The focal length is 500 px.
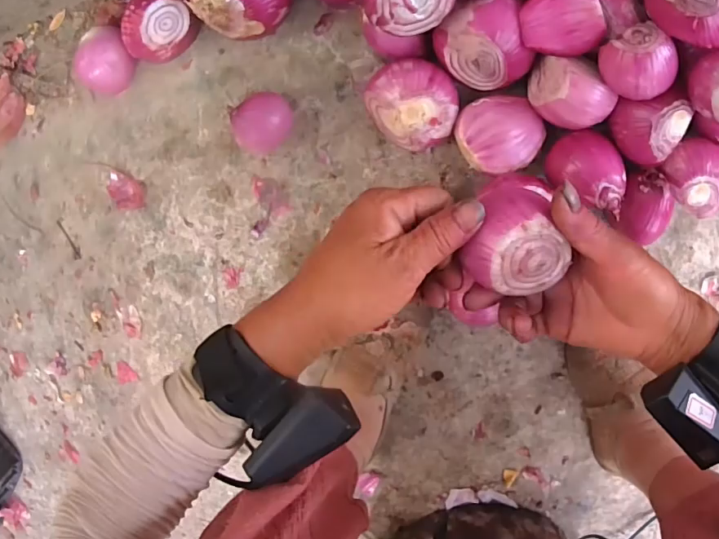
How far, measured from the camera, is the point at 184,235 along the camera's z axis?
0.510 metres

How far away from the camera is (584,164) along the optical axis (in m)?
0.380

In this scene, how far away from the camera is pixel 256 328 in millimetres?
260

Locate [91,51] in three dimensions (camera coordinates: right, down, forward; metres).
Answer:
(-0.284, -0.214, 0.421)

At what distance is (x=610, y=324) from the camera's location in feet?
0.924

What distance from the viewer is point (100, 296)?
543 millimetres

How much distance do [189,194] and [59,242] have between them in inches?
8.03

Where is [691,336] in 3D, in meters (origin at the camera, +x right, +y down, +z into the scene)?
(0.197, 0.040, 0.251)

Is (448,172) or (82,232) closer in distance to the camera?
(448,172)

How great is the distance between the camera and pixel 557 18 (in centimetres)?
33.4

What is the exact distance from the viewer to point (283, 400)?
0.267m

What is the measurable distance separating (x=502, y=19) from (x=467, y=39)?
0.032 metres

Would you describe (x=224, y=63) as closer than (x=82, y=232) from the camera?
Yes

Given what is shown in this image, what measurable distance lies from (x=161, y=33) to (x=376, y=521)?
59.7 centimetres

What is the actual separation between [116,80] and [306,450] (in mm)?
416

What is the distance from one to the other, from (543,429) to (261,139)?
0.420m

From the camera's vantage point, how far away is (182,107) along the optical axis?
1.564 feet

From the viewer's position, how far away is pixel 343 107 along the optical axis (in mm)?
460

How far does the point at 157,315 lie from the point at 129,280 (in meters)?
0.051

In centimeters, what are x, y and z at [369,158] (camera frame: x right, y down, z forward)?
(0.7, -10.4, 46.6)
